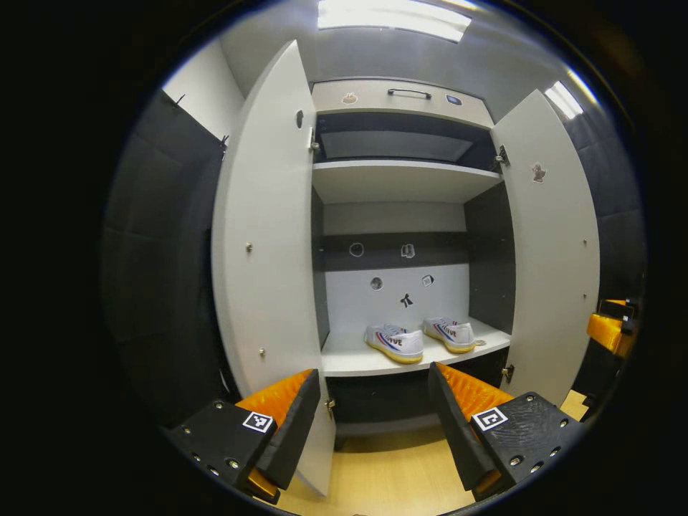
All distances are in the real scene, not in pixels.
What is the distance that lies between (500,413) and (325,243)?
66.7 centimetres

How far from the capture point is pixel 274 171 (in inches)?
10.20

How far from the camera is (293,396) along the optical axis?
106mm

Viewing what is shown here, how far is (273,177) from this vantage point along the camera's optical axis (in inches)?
10.15

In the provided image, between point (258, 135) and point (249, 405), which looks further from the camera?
point (258, 135)

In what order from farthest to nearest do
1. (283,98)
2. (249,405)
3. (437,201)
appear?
(437,201) → (283,98) → (249,405)

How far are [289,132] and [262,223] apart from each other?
0.610 ft

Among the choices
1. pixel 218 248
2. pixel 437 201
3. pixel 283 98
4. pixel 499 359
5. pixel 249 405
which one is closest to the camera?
pixel 249 405

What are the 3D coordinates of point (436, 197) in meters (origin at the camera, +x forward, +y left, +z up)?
(0.641, -0.280, 0.215)

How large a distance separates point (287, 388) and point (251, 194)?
0.623 ft

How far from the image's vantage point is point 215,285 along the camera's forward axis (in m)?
0.157

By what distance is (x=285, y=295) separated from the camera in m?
0.295

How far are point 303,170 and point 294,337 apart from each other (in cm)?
33.2

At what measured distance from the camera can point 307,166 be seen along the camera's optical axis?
429mm

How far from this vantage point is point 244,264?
19.3cm

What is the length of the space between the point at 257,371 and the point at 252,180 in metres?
0.207

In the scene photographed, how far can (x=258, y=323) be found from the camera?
204mm

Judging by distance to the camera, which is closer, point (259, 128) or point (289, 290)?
point (259, 128)

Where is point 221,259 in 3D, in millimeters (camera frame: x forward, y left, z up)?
(158, 95, -1)

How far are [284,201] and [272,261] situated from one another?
0.345 ft

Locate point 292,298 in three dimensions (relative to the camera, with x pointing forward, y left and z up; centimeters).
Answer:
(32.3, 7.7, -6.6)

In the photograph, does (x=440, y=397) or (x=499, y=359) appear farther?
(x=499, y=359)

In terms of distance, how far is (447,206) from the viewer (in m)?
0.714
